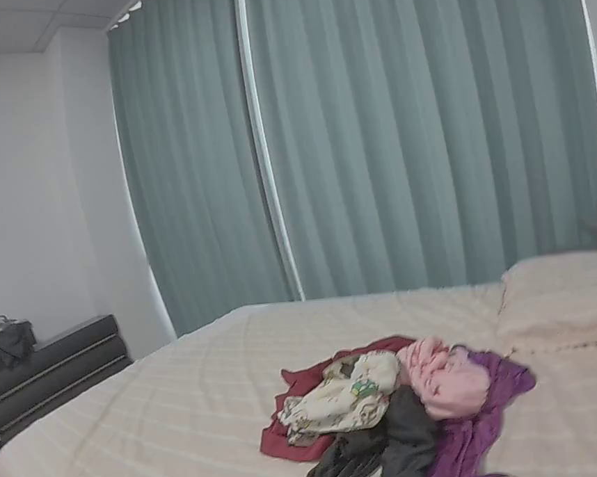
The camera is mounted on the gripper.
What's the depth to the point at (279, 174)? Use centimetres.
227.9 centimetres
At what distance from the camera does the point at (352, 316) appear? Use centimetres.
141.1 centimetres
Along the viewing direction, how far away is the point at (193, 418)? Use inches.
36.3 inches
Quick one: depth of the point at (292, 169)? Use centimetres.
221.7 centimetres
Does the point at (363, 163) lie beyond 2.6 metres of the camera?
no
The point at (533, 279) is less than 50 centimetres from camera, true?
no
